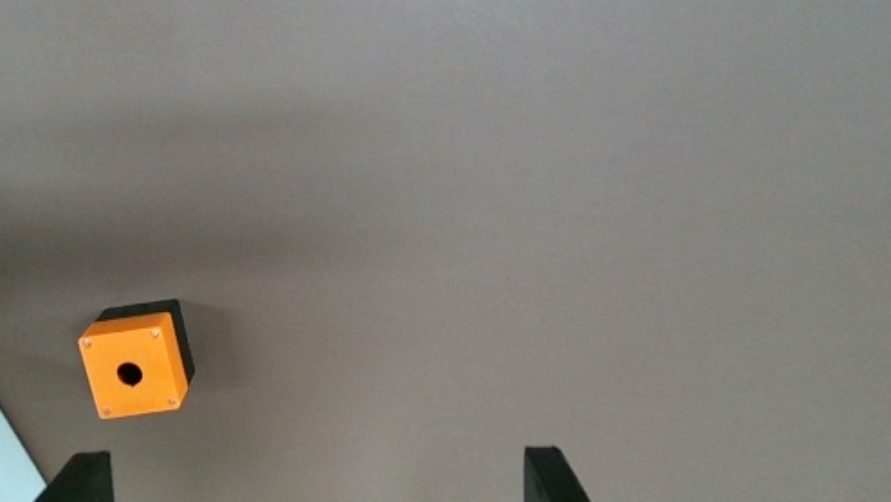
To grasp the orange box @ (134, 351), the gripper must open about 89 millimeters.
